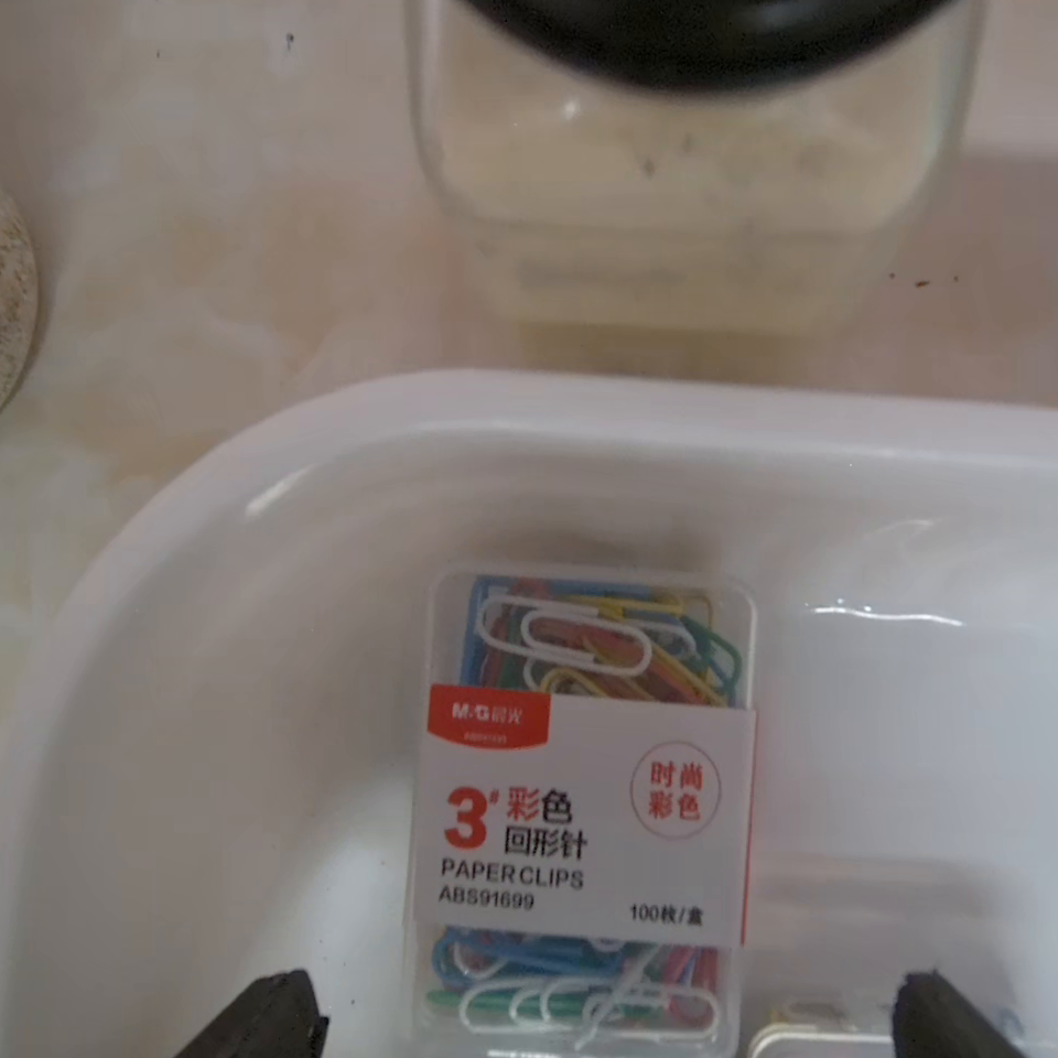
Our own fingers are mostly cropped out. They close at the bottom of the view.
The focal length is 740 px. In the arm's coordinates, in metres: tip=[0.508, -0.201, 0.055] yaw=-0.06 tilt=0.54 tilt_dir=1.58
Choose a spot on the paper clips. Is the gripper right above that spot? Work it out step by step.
Paper clips: at (586, 816)
Where the gripper would land: (589, 986)
Gap right in the picture ≈ 0.000 m
Gap up in the picture ≈ 0.023 m
Picture right, in the arm's axes = (cos(yaw), sin(yaw)) = (cos(-0.06), sin(-0.06)) = (0.998, -0.060)
Picture up, in the arm's axes = (-sin(yaw), cos(yaw)) = (0.060, 0.998)
Move = gap right × picture right + gap up × picture up = 0.000 × (0.998, -0.060) + 0.023 × (0.060, 0.998) = (0.001, 0.023) m
Target = tip + move = (0.508, -0.201) + (0.001, 0.023) = (0.509, -0.178) m
Distance to move = √(0.001² + 0.023²) = 0.023 m
Lined up (within 0.02 m)? 0.023 ≥ 0.02, so no
